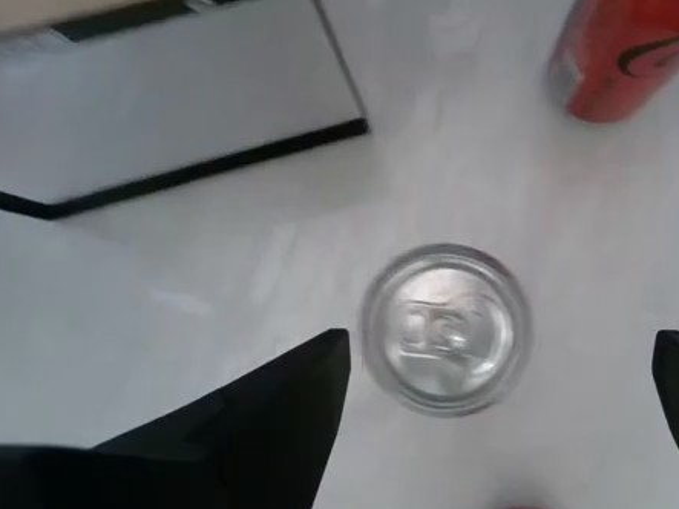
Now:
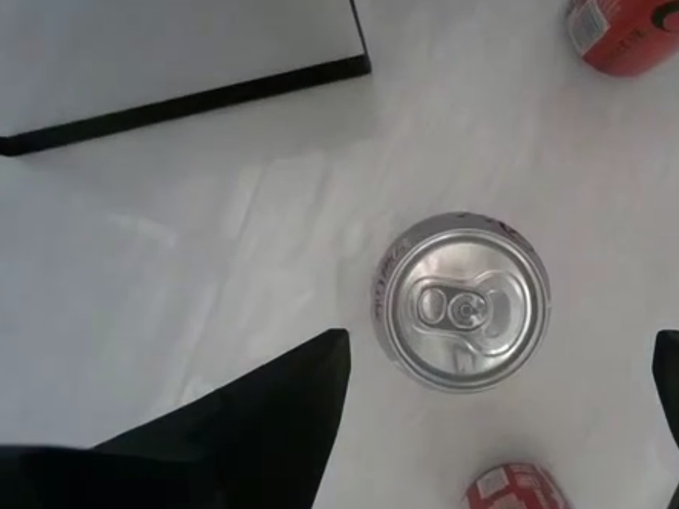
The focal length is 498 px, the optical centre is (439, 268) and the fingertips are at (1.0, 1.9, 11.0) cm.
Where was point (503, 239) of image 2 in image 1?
[479, 264]
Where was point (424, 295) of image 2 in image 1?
[407, 319]
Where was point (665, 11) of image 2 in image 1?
[628, 58]
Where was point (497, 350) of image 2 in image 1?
[480, 369]
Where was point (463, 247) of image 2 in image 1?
[443, 273]
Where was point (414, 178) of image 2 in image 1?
[414, 227]
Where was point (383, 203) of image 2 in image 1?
[390, 255]
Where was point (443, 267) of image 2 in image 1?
[425, 292]
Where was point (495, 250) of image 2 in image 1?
[473, 275]
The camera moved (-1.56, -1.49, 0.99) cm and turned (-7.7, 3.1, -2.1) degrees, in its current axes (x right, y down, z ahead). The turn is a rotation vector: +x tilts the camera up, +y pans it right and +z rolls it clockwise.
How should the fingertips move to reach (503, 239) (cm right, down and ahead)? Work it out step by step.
Match in image 1: (479, 264)
Lens distortion: small
With the camera's turn undone = (479, 264) rotated by (7.7, -3.1, 2.1) degrees = (454, 198)
Disparity in x = 454 − 503 = -49 px
Pixels from centre = 454 − 439 = 15 px
Depth = (focal length × move right − pixels from centre × move ahead) / disparity = (498 × (-1.56) − 15 × 0.99) / (-49) = (-776.88 − 14.85) / (-49) = -791.73 / (-49) = 16.2 cm
Right of the camera = (x − centre x) × depth / focal length = (503 − 439) × 16.2 / 498 = 2.1 cm
Down from the camera = (y − centre y) × depth / focal length = (239 − 268) × 16.2 / 498 = -0.9 cm
From the fingertips = (right, down, depth) − fingertips = (2.1, -0.9, 16.2) − (1.0, 1.9, 11.0) = (1.1, -2.8, 5.2) cm
If I closed now, would that point be between the fingertips? no
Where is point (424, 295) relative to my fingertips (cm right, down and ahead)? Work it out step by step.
Match in image 1: (407, 319)
Lens distortion: small
With the camera's turn undone = (407, 319) rotated by (7.7, -3.1, 2.1) degrees = (379, 250)
Disparity in x = 379 − 424 = -45 px
Pixels from centre = 379 − 439 = -60 px
Depth = (focal length × move right − pixels from centre × move ahead) / disparity = (498 × (-1.56) − (-60) × 0.99) / (-45) = (-776.88 − (-59.4)) / (-45) = -717.48 / (-45) = 15.9 cm
Right of the camera = (x − centre x) × depth / focal length = (424 − 439) × 15.9 / 498 = -0.5 cm
Down from the camera = (y − centre y) × depth / focal length = (295 − 268) × 15.9 / 498 = 0.9 cm
From the fingertips = (right, down, depth) − fingertips = (-0.5, 0.9, 15.9) − (1.0, 1.9, 11.0) = (-1.5, -1.0, 4.9) cm
If I closed now, would that point be between the fingertips? no
